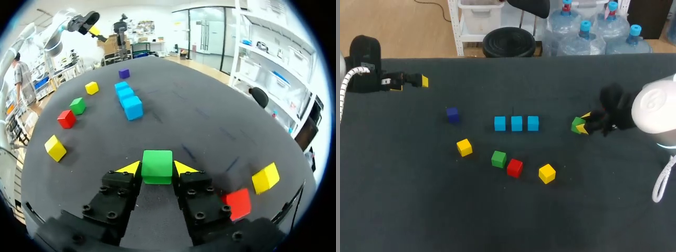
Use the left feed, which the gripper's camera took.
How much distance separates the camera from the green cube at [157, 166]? ~0.097 m
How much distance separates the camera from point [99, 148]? ~0.153 m
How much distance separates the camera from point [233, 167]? ~0.124 m
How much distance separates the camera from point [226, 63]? ~2.623 m
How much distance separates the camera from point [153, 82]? ~0.322 m
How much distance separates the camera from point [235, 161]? ~0.130 m
